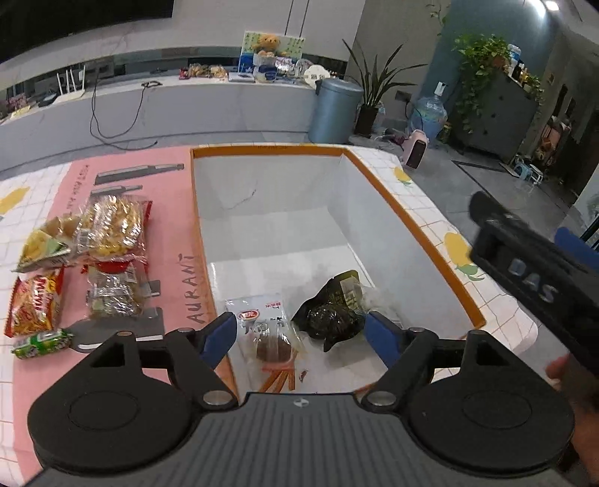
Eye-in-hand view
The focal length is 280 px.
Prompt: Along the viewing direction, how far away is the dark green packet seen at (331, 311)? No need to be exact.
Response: 11 in

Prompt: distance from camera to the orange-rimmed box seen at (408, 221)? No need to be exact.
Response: 11 in

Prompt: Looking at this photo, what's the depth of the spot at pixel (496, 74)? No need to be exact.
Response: 61 in

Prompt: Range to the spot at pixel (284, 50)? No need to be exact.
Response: 53 in

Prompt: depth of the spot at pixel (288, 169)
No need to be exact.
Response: 14 in

